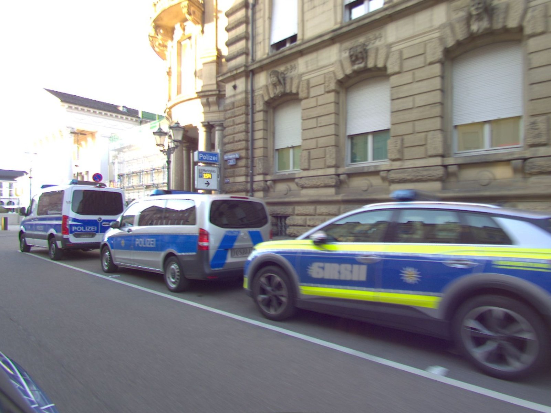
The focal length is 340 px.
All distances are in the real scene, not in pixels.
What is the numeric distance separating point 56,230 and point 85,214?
0.95m

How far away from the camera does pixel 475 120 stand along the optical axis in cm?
917

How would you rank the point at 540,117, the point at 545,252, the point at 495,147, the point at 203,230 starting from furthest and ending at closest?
the point at 495,147, the point at 540,117, the point at 203,230, the point at 545,252

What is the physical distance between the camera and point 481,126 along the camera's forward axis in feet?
30.2

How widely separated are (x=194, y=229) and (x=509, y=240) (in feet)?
15.7

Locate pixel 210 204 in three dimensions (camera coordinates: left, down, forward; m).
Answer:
(1.15, -0.04, 6.24)

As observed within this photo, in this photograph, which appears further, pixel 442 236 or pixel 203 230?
pixel 203 230

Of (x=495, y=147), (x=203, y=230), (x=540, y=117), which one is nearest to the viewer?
(x=203, y=230)

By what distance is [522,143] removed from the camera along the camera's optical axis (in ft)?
27.7

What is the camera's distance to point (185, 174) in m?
23.4

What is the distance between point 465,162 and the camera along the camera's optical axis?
8.93m

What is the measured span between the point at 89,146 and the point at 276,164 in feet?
203

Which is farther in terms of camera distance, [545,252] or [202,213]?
[202,213]

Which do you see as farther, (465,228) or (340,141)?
(340,141)

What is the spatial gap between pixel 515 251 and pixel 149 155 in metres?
52.1

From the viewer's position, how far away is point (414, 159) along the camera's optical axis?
9786 millimetres

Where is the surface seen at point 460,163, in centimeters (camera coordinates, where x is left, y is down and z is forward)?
(-503, -113, 910)

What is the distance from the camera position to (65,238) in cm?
1060

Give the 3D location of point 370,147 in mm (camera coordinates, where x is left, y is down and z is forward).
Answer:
(-3193, -1949, 11438)

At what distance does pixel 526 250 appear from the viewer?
9.76 ft

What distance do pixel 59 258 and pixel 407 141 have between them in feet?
36.5

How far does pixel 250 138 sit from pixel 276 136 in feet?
3.55

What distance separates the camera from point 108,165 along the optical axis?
6270cm
